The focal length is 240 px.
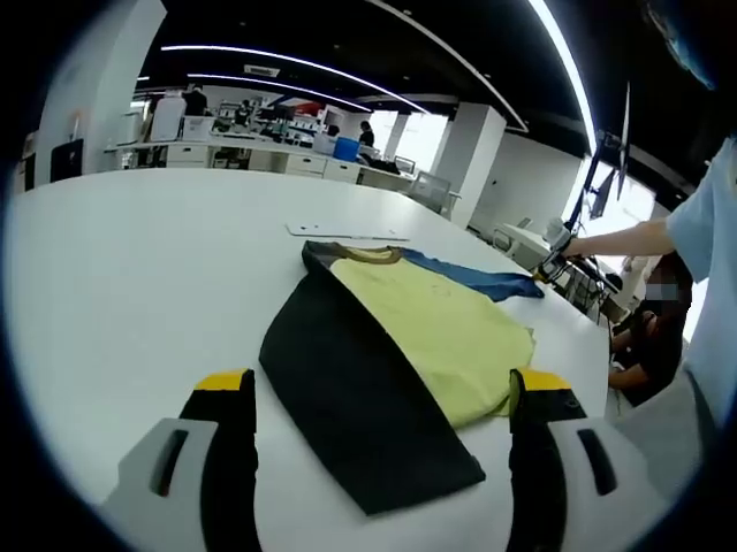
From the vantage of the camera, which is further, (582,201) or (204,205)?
(582,201)

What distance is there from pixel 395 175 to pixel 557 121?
10.887ft

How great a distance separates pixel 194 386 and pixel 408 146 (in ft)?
20.80

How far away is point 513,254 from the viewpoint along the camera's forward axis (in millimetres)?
2326

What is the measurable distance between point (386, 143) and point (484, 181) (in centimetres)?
297.8

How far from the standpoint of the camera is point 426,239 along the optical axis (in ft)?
2.10

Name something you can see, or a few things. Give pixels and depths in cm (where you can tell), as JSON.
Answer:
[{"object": "pale short sleeve", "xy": [706, 230]}, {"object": "garment", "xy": [380, 368], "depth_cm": 19.0}]

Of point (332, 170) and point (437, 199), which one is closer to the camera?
point (332, 170)

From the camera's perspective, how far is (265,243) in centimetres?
35.1

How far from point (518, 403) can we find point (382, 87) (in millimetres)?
6080

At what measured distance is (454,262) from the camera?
1.792 ft

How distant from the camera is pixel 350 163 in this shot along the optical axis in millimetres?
2351

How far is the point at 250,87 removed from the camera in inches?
171.57

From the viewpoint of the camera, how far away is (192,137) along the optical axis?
1354mm

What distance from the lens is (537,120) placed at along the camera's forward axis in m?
3.25

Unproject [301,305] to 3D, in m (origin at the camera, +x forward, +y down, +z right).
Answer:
(0.240, 0.036, -0.081)

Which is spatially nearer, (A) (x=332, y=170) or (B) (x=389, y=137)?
(A) (x=332, y=170)

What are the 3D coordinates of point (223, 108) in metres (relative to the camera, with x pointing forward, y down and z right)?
(3.945, -3.902, -3.763)
